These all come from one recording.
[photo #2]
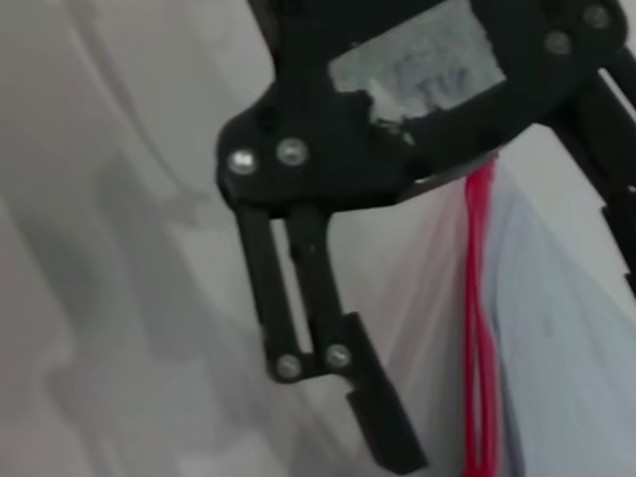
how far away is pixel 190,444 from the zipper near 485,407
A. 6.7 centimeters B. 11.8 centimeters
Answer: B.
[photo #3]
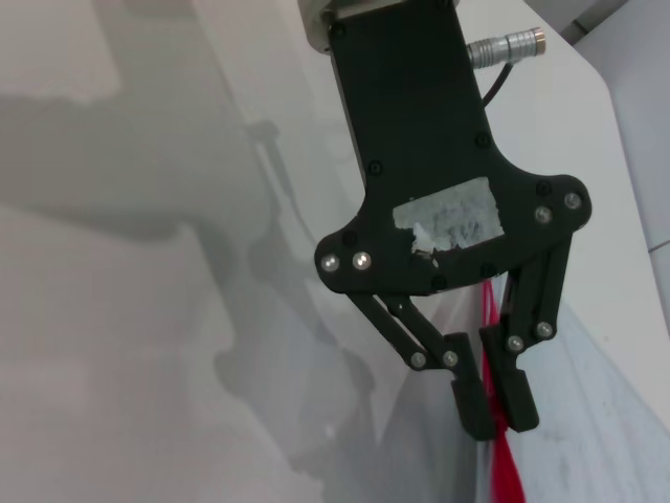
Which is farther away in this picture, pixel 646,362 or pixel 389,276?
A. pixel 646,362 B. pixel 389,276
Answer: A.
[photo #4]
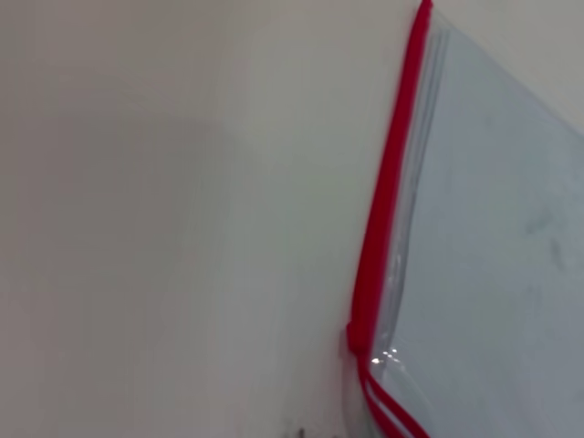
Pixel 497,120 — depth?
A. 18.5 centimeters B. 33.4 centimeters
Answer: B.
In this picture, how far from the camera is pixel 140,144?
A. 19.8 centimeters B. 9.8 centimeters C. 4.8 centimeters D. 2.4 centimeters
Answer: A.
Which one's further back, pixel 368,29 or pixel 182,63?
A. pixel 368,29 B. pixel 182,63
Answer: A.
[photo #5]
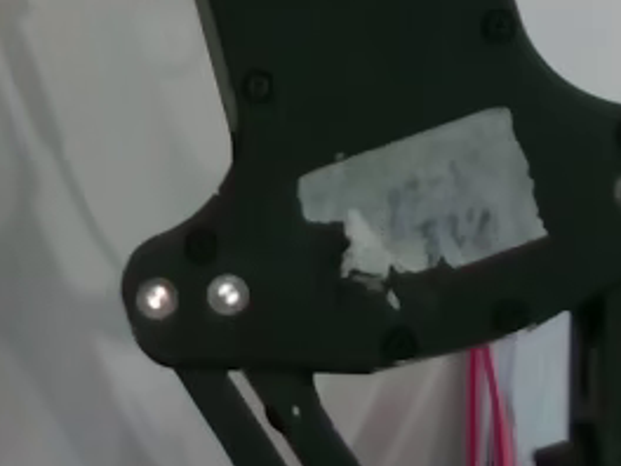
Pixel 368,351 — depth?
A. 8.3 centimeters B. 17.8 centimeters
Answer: B.
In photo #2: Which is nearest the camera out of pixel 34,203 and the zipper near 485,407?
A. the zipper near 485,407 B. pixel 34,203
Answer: B.
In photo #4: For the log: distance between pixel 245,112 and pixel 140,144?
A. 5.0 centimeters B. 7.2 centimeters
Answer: A.
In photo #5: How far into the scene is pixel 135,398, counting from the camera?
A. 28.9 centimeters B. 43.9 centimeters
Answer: A.
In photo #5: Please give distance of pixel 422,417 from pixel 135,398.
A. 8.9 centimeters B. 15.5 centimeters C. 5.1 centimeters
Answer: A.
